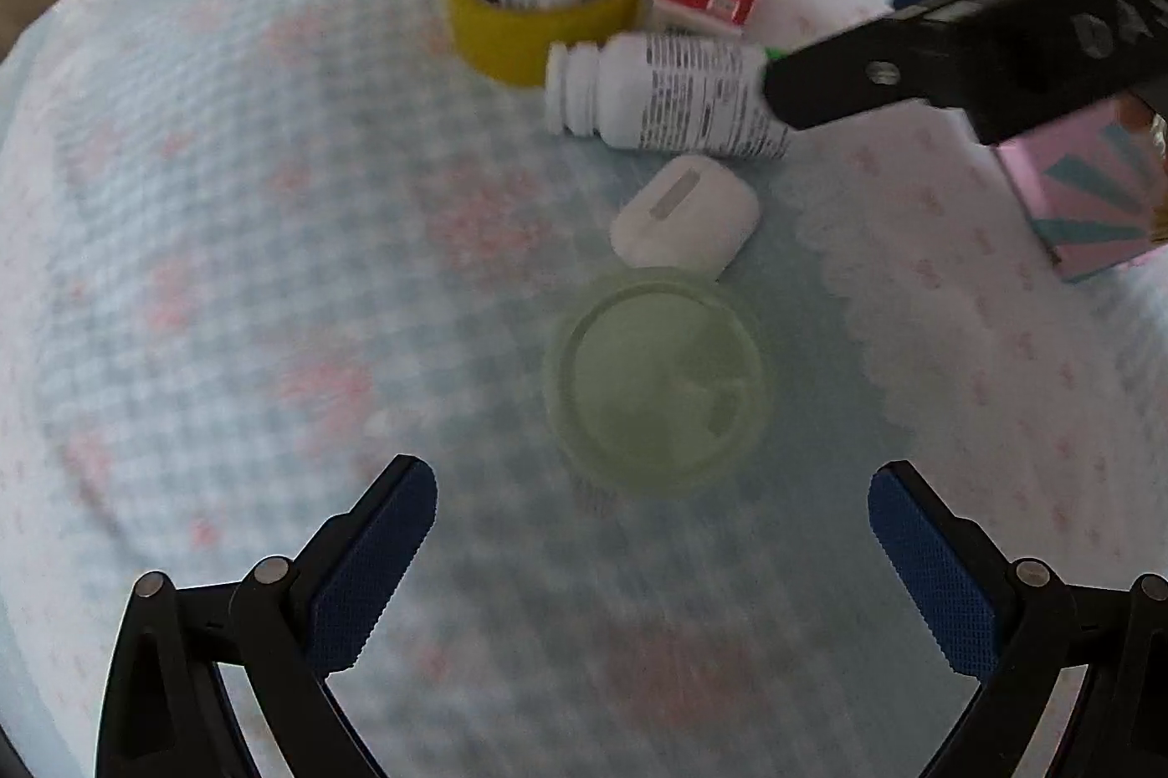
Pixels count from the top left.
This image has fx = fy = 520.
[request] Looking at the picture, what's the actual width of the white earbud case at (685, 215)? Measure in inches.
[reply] 1.6 in
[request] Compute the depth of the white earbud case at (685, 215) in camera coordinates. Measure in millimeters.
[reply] 178 mm
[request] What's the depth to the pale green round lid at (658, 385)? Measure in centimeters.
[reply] 16.5 cm
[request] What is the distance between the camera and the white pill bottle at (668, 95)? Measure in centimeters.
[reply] 17.7 cm
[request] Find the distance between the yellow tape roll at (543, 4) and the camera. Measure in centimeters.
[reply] 17.8 cm
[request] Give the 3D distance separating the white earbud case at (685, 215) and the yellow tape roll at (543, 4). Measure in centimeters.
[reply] 10.7 cm
